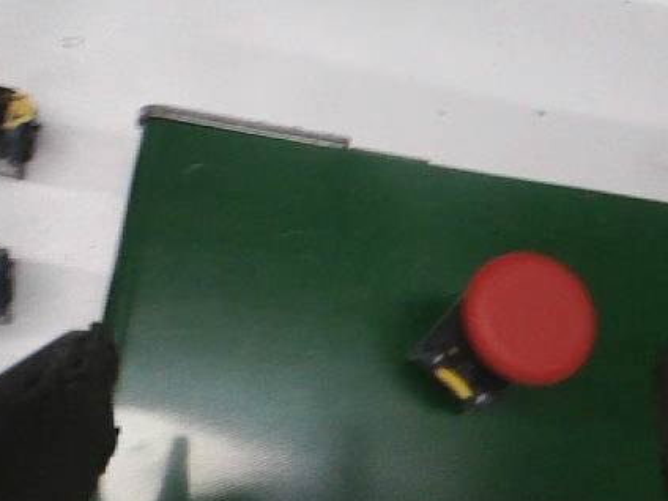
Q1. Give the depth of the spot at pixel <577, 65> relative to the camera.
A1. Around 15.9 in.

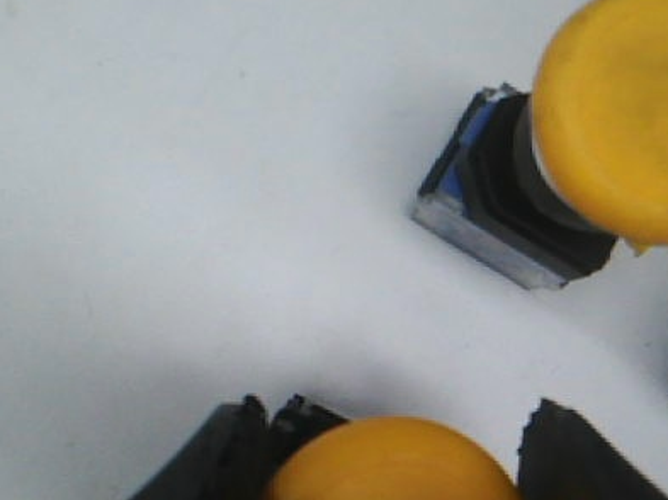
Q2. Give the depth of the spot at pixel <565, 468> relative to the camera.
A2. Around 4.1 in.

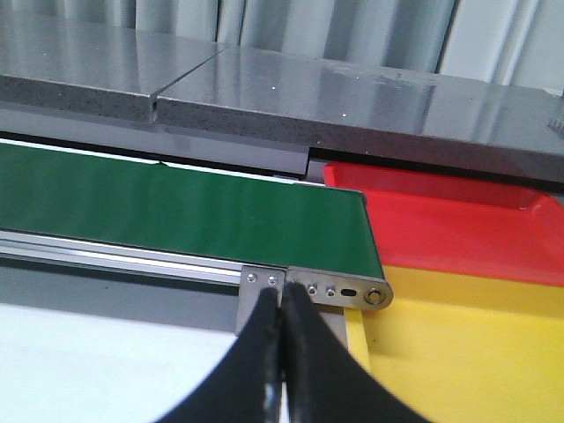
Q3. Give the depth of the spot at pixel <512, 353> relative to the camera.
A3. Around 14.4 in.

